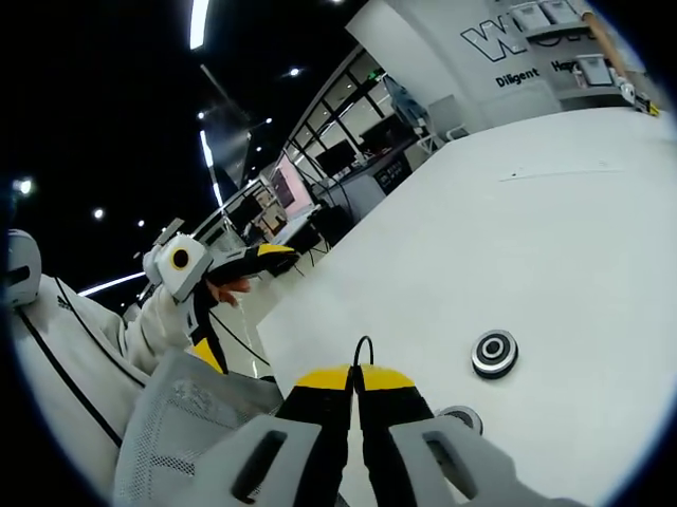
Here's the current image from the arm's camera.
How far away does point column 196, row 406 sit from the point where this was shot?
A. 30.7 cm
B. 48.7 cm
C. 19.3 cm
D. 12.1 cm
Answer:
C
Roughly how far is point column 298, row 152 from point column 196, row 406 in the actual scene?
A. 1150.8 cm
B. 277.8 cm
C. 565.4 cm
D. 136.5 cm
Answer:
C
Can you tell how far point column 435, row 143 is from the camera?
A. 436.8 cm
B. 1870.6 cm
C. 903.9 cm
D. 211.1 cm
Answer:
D
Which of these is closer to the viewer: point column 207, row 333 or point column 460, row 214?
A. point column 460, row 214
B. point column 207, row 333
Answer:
B
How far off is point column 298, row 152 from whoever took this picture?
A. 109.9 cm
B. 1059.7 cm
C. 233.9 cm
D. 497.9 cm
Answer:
D
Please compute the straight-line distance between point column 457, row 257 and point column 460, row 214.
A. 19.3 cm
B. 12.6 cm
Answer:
B
